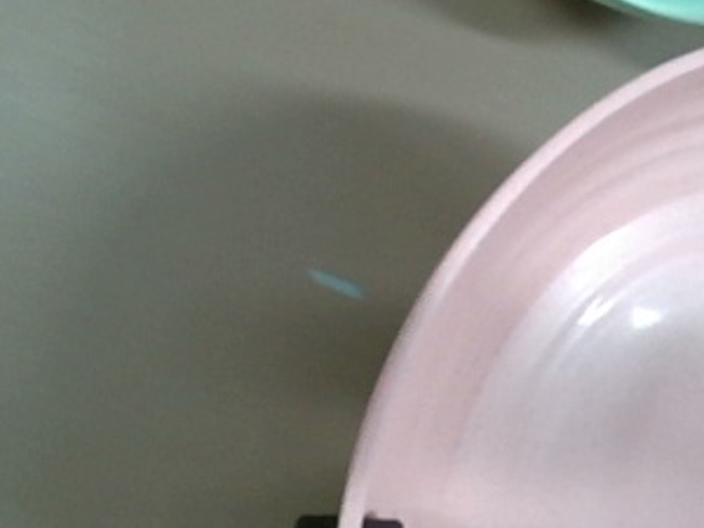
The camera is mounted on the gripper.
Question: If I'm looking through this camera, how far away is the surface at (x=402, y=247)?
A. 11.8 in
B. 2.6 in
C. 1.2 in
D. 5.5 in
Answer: A.

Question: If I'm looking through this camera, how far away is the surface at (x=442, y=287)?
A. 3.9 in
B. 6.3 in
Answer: B.

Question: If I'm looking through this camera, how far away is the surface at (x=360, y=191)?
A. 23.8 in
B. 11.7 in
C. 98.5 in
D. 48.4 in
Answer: B.

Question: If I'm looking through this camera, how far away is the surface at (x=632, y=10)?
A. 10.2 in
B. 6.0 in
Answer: A.

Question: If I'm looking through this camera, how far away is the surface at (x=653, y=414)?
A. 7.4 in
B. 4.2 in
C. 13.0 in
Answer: A.

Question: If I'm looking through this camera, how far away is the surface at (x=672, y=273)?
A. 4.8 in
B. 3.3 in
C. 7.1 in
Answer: C.

